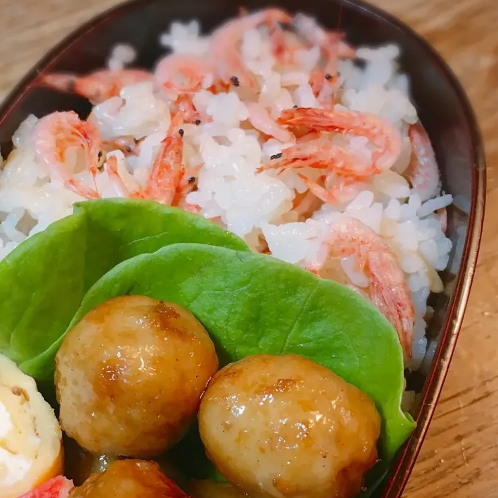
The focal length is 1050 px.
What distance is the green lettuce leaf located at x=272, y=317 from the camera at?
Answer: 0.203m
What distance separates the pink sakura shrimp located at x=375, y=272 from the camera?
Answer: 0.223m
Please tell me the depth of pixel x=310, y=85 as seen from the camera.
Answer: 0.255m
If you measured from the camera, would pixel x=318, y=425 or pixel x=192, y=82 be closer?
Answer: pixel x=318, y=425
